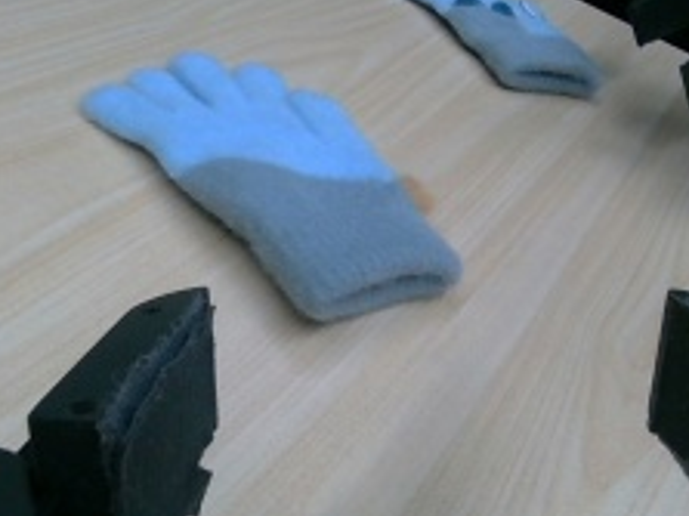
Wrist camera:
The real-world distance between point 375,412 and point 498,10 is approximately 26.5 centimetres.
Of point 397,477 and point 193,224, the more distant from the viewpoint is point 193,224.
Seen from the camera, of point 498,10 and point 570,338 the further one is point 498,10.
